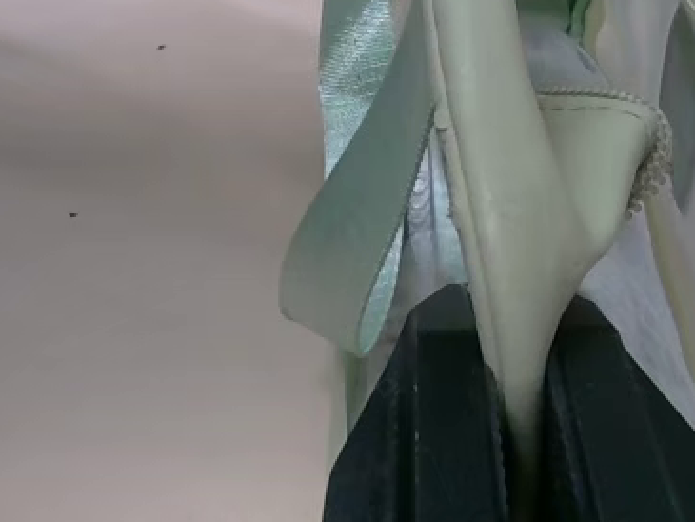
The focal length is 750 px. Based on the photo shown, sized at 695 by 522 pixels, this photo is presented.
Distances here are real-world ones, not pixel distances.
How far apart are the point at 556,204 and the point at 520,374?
0.061ft

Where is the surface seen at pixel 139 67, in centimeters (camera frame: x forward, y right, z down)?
(30.1, -8.0, -7.6)

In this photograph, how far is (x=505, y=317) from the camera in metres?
0.07

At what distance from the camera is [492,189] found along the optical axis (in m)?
0.07

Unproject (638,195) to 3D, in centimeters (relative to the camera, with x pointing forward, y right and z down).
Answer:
(9.4, 3.8, -0.8)

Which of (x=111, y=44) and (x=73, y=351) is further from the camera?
(x=111, y=44)

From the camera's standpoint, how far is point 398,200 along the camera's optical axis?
0.354ft

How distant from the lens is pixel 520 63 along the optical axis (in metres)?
0.08

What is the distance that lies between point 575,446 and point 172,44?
28.4 centimetres

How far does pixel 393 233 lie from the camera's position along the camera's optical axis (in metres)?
0.11

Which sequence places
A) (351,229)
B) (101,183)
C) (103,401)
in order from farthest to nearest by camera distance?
(101,183) > (103,401) > (351,229)

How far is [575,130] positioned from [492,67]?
1.5 centimetres

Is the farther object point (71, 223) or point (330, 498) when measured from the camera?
point (71, 223)

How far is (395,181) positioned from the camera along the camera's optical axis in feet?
0.35

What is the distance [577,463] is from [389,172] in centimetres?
5.7

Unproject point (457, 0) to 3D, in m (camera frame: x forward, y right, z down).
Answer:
(0.084, 0.013, -0.030)

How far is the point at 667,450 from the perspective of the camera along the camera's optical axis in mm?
62

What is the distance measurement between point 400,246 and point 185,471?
10.8 cm

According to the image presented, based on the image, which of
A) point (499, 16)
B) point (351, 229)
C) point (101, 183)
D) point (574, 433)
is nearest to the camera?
point (574, 433)

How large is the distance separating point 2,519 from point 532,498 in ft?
0.52

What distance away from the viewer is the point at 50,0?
32.3cm

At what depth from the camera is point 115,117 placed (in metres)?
0.28
